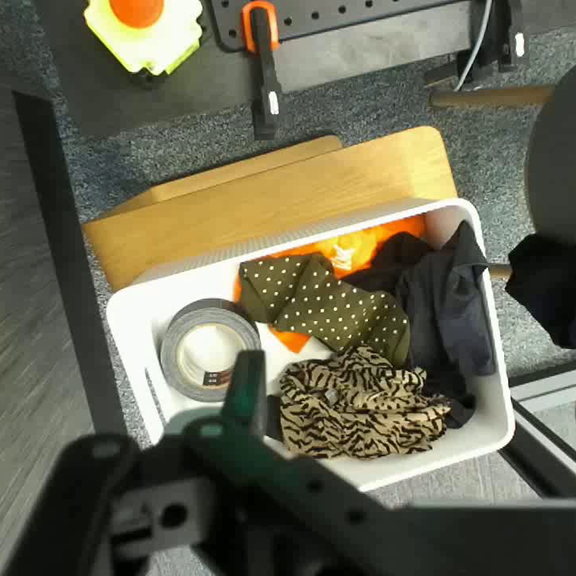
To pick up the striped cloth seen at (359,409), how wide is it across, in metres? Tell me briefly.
The striped cloth seen at (359,409) is roughly 0.134 m across.
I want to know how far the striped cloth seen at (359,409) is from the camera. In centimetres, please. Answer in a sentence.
From where the picture was taken, the striped cloth seen at (359,409) is about 69.3 cm away.
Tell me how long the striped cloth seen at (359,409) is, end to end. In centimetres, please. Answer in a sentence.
In real life, the striped cloth seen at (359,409) is about 19.8 cm long.
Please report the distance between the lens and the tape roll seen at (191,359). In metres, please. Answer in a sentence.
From where the picture was taken, the tape roll seen at (191,359) is about 0.735 m away.
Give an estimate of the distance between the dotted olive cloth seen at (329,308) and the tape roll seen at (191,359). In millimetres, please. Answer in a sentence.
distance from the dotted olive cloth seen at (329,308) to the tape roll seen at (191,359) is roughly 190 mm
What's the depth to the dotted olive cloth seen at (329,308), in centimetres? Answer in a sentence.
The depth of the dotted olive cloth seen at (329,308) is 68.4 cm.
